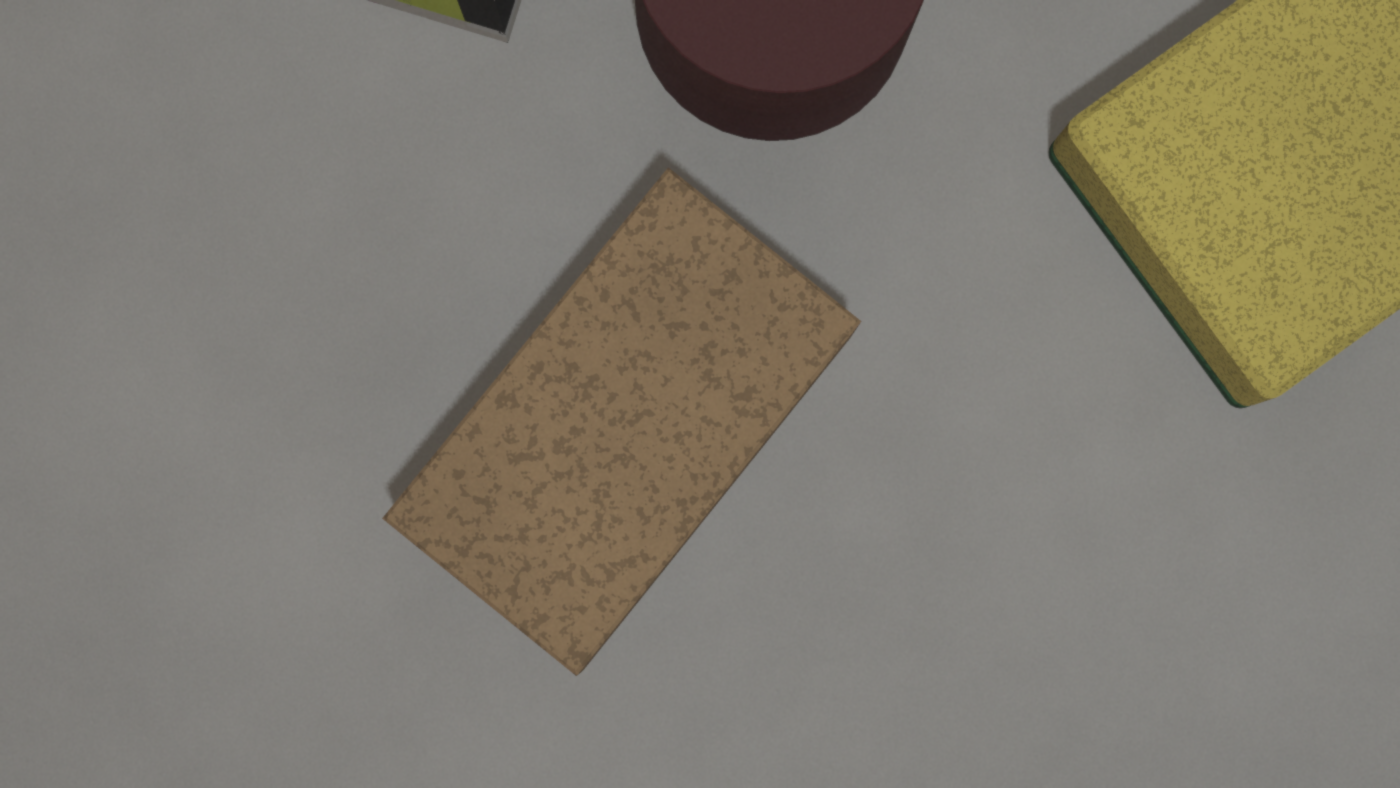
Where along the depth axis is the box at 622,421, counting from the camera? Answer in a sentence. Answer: The box at 622,421 sits about 49 centimetres away.
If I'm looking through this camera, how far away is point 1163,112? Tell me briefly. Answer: Roughly 50 centimetres.
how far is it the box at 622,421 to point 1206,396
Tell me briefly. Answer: Close to 13 centimetres.
